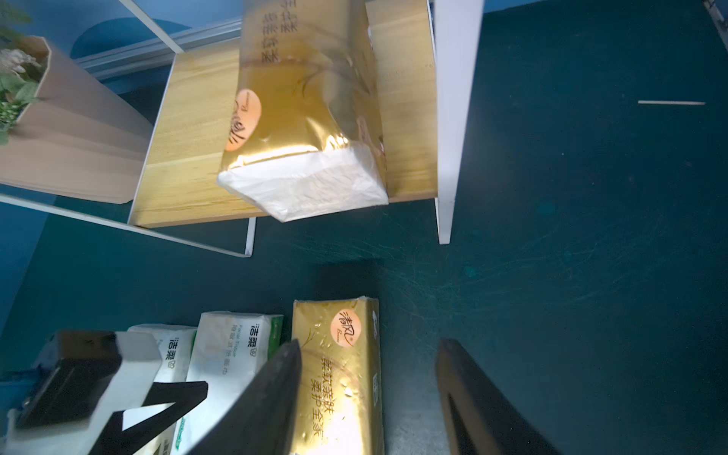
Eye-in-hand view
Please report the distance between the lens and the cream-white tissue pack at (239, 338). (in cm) about 29.7 cm
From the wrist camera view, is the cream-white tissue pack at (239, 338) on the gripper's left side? yes
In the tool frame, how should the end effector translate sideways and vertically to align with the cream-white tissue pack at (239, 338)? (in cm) left: 14.7 cm / down: 16.4 cm
